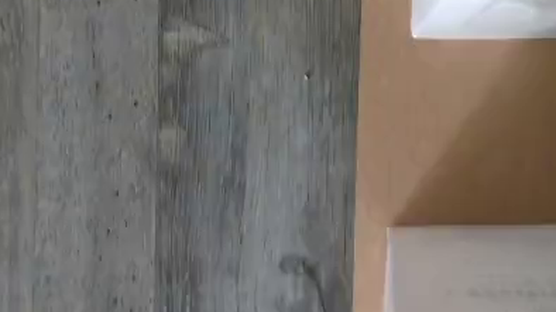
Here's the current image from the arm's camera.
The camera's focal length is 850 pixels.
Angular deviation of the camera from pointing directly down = 5°
